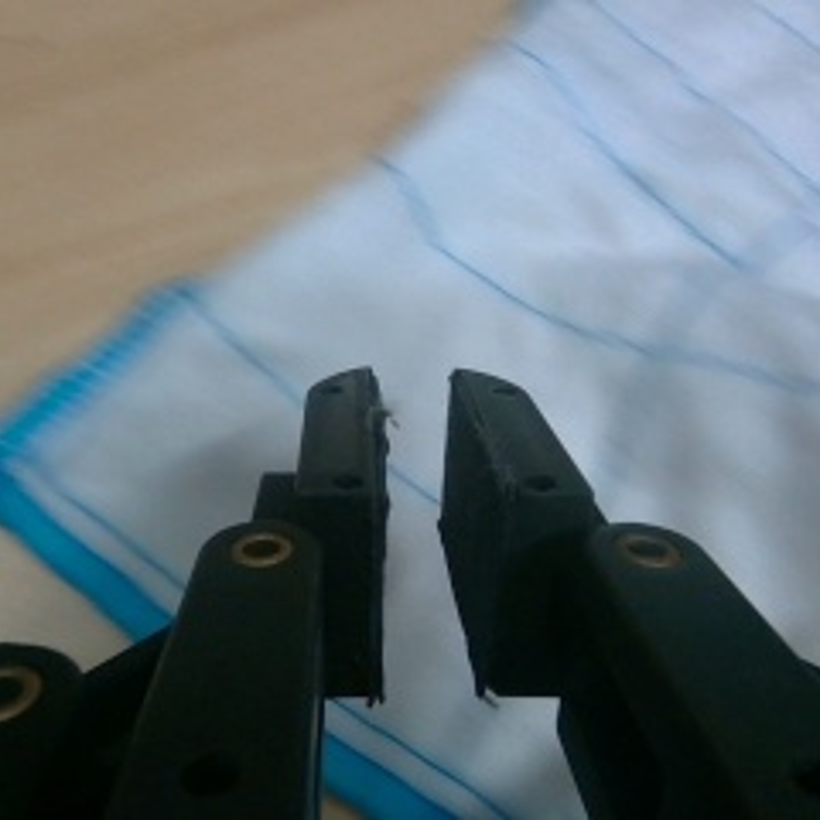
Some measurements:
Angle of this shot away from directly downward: 29 deg
